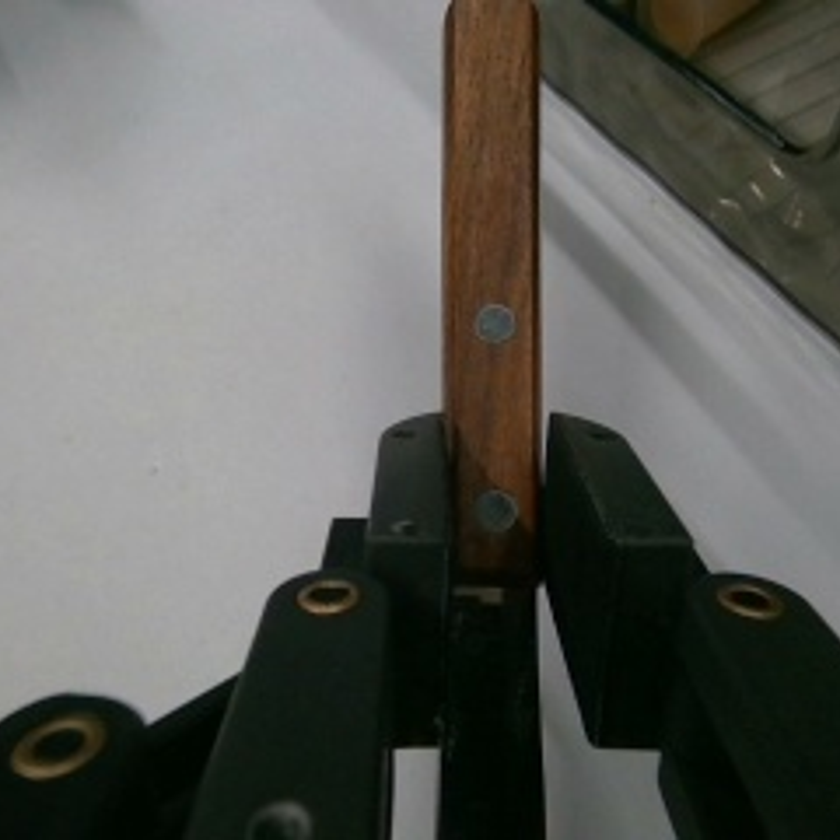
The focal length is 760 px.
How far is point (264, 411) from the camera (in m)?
0.158
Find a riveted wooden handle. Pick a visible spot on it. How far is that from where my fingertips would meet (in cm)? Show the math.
Where the fingertips would meet: at (479, 464), depth ≈ 11.2 cm
Riveted wooden handle: at (488, 225), depth ≈ 9.7 cm
Ahead = object depth - fingertip depth = 9.7 - 11.2 = -1.5 cm
Right of the fingertips ≈ 0.0 cm
Down from the fingertips ≈ -3.1 cm
Straight-line distance = √(ahead² + right² + down²) = √((-1.5)² + 0.0² + (-3.1)²) = 3.4 cm
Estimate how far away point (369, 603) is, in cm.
6.6
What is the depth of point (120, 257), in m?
0.187
